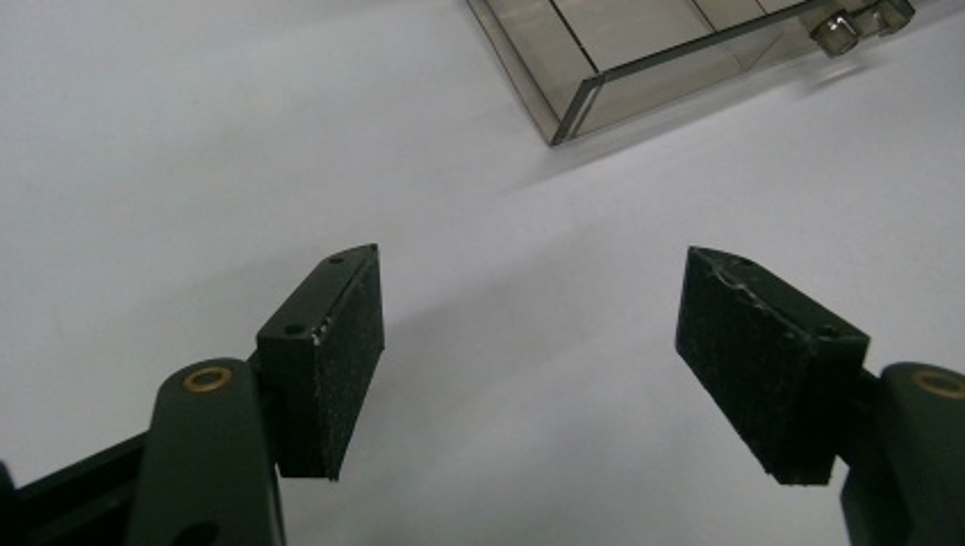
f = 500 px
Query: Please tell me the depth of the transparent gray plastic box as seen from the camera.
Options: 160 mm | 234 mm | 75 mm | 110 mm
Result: 160 mm
